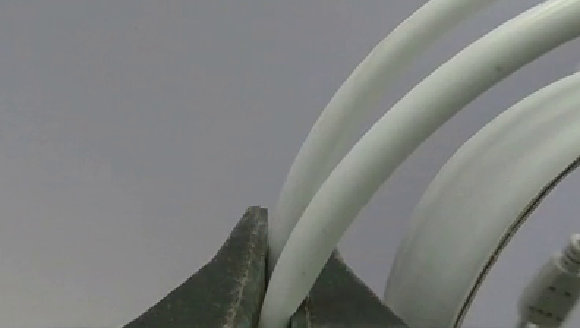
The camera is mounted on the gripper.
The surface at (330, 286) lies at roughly 9.5 cm from the camera.
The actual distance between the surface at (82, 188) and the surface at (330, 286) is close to 63.0 cm.
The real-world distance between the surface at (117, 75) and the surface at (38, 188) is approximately 14.7 cm.
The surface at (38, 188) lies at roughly 66.4 cm from the camera.
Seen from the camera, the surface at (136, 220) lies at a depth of 73.1 cm.
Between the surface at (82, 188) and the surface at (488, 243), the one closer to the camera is the surface at (488, 243).
